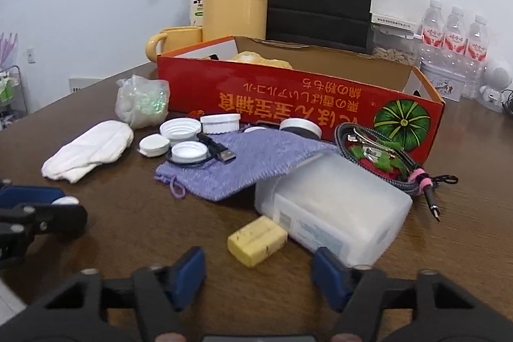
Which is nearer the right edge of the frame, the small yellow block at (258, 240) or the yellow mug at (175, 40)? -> the small yellow block
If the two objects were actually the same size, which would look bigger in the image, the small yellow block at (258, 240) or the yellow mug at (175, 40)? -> the small yellow block
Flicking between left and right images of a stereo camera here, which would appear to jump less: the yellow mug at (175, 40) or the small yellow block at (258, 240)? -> the yellow mug
